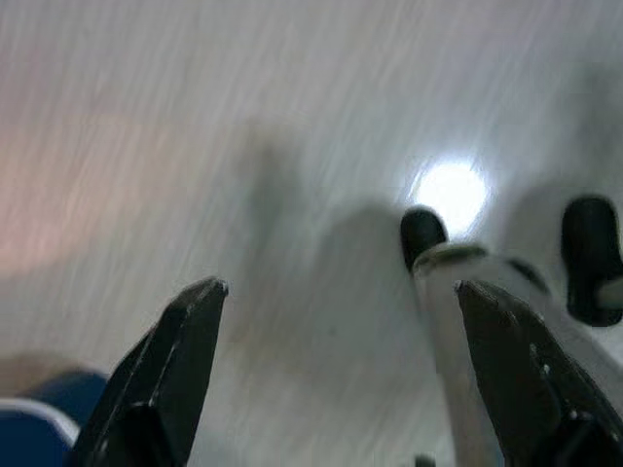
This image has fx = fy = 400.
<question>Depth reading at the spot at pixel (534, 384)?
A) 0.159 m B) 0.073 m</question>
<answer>B</answer>
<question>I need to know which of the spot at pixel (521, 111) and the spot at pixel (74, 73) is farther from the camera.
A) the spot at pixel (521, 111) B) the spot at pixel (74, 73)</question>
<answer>B</answer>
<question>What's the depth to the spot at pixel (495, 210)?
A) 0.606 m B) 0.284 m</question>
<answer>A</answer>
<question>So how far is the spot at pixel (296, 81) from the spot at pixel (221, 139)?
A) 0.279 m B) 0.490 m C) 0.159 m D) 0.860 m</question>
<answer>C</answer>
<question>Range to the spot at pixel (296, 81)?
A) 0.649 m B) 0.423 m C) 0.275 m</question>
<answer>A</answer>
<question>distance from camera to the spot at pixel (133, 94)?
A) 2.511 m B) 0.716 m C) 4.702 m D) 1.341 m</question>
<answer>B</answer>
